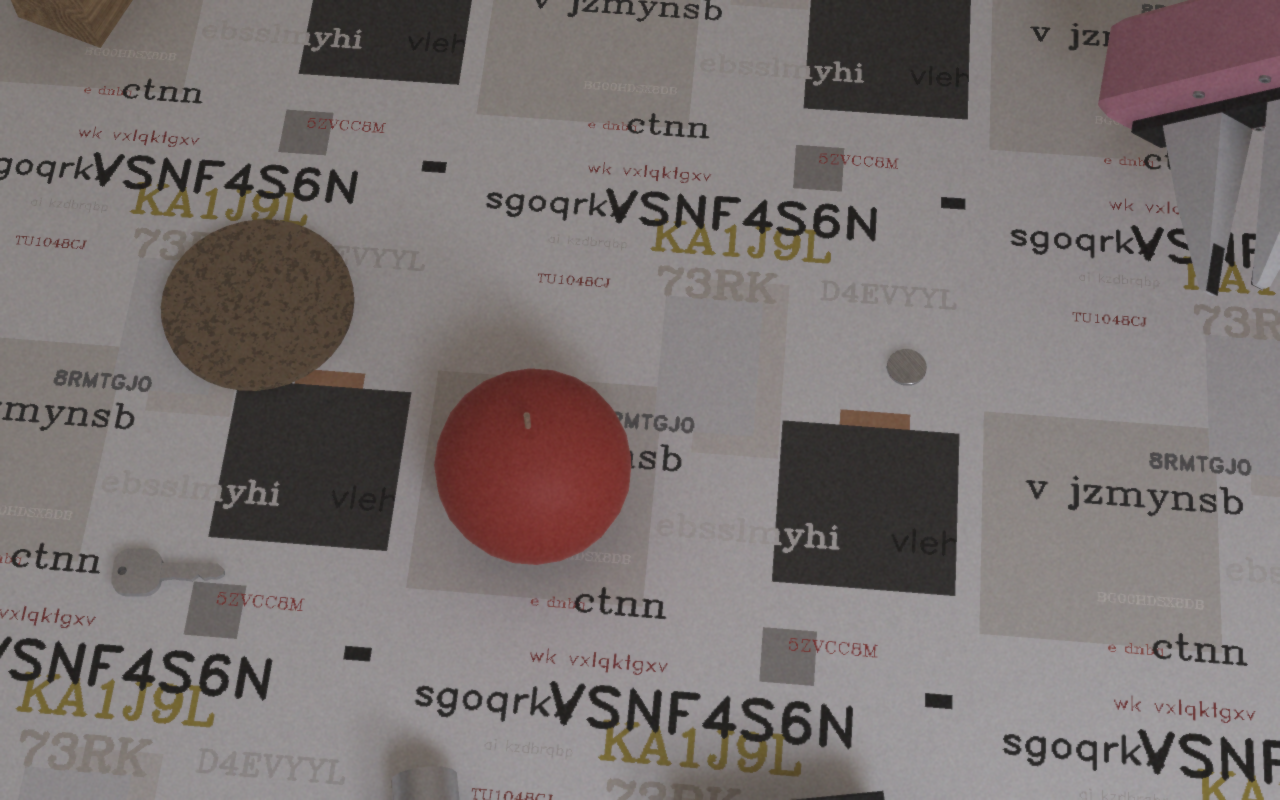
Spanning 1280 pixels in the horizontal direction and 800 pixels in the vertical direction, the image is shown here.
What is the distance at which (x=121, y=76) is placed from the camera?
1066mm

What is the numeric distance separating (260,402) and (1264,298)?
1.515 feet

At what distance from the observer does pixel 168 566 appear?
3.098 ft

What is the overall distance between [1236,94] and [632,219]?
28.3cm

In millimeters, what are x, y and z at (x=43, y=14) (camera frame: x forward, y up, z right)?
(1069, 189, -293)

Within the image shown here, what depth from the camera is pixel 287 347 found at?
992 millimetres

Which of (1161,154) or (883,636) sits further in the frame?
(1161,154)

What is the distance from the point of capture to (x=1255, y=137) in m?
1.043

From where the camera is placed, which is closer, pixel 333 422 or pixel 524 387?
pixel 524 387

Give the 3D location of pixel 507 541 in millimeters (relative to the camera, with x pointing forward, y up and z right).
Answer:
(898, -58, -55)

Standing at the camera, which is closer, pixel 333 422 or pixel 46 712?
pixel 46 712

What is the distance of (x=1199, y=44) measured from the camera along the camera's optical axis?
2.958 feet

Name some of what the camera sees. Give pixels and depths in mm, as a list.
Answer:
- coin (906, 367): 986 mm
- key (155, 572): 943 mm

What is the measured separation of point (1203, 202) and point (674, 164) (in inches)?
10.20

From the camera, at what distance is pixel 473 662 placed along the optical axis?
0.926m

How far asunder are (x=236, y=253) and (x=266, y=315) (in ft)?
0.122

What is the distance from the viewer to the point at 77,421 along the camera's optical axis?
980 mm

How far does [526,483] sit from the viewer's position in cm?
88.6
